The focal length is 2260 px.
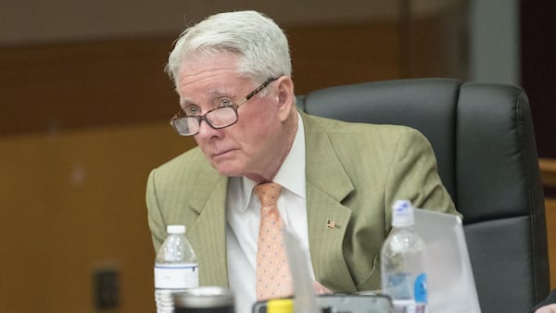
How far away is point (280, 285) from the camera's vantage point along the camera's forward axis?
494 cm

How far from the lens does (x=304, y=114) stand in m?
5.53

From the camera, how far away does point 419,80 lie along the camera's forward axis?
5555 millimetres

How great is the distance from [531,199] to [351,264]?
1.57 ft

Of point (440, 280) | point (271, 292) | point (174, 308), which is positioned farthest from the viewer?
point (271, 292)

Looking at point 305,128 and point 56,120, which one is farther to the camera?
point 56,120

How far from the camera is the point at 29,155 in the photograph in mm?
9148

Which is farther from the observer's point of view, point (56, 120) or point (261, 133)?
point (56, 120)

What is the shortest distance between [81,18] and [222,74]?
4.08 meters

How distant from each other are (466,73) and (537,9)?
44 centimetres

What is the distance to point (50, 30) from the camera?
895cm

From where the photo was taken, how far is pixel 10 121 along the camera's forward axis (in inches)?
356

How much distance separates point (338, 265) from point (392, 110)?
65 centimetres

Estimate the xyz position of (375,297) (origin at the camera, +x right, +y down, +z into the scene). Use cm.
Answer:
(16, 23, 373)

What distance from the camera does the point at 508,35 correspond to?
34.0 ft

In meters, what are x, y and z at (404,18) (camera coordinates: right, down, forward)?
(0.57, -0.62, 10.19)

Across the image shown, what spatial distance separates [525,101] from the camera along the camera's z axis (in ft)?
17.4

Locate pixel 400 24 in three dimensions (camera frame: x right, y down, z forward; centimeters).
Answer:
(55, -60, 1020)

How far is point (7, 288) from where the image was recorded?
9.25 m

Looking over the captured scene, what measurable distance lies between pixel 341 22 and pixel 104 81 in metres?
1.22

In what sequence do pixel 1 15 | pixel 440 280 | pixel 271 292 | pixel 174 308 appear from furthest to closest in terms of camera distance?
1. pixel 1 15
2. pixel 271 292
3. pixel 440 280
4. pixel 174 308

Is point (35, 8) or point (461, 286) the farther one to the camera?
point (35, 8)

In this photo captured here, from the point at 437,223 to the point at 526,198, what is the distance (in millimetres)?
1331
